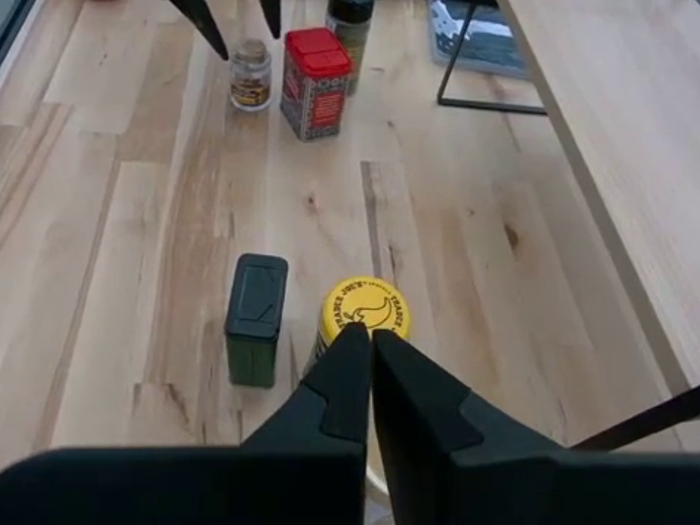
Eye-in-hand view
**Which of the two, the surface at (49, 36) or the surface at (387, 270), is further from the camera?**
surface at (49, 36)

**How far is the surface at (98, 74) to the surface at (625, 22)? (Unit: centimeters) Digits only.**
49.5

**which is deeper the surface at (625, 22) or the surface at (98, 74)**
surface at (98, 74)

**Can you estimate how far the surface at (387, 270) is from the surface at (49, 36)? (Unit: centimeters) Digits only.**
45.0

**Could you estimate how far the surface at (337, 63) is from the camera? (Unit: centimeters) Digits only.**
42.3

